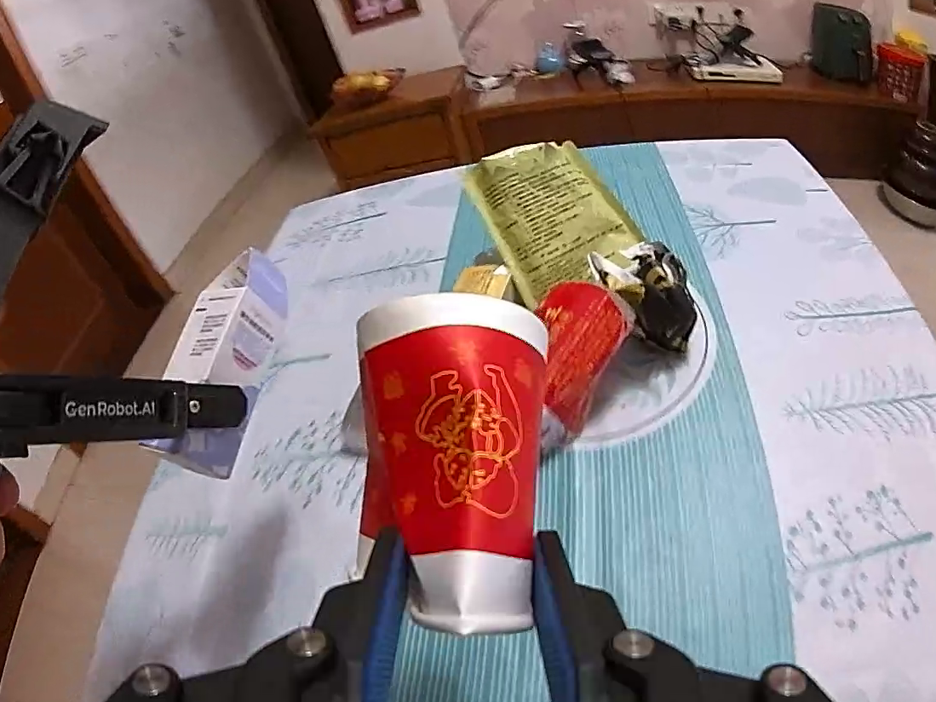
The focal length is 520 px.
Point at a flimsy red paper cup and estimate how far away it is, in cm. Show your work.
Position in the image: (457, 453)
Opposite edges: (453, 292), (453, 634)
Span in pixels = 634 - 292 = 342 px
Actual span ≈ 7.6 cm
Depth = focal length × actual span / span in pixels = 520 × 7.6 / 342 = 11.6 cm
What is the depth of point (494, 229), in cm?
35.4
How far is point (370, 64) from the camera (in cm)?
166.8
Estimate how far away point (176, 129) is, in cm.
209.5
